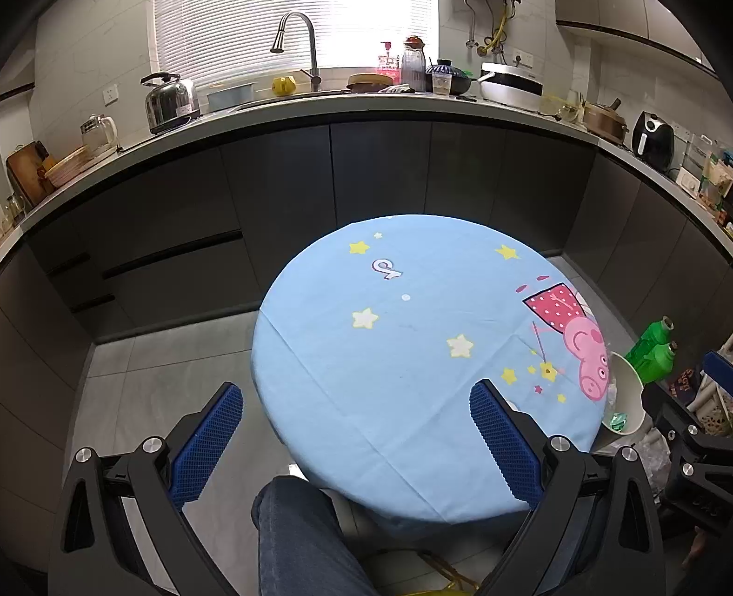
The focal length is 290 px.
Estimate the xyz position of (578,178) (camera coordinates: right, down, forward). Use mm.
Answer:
(1116, -635, 1099)

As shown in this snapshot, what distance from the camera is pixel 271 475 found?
702 millimetres

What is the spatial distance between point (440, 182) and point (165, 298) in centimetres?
119.0

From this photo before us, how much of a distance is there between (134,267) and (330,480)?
3.589 ft

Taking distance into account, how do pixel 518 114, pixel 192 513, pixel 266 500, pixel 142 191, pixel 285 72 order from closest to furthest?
pixel 266 500, pixel 192 513, pixel 142 191, pixel 518 114, pixel 285 72

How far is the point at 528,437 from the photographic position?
7.0 cm

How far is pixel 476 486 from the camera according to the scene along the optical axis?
0.23 metres

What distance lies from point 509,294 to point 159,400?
1.19 m

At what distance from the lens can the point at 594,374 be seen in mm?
310

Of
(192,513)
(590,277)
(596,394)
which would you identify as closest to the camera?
(596,394)

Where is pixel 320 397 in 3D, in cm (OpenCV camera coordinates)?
(-5.2, 11.4, 31.1)

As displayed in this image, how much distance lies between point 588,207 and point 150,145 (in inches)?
77.77

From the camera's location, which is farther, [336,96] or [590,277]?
[590,277]

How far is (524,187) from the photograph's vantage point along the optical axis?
42.39 inches

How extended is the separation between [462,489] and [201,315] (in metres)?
1.19

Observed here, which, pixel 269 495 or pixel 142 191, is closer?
pixel 269 495

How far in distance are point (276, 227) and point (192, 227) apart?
0.30 m

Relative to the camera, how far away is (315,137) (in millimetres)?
763

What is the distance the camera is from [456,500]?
0.22 m

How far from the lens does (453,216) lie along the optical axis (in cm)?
110.2

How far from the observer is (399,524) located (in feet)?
0.73

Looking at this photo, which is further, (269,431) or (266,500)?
(269,431)

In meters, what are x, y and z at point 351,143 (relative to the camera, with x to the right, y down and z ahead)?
(-0.045, -0.487, 0.807)
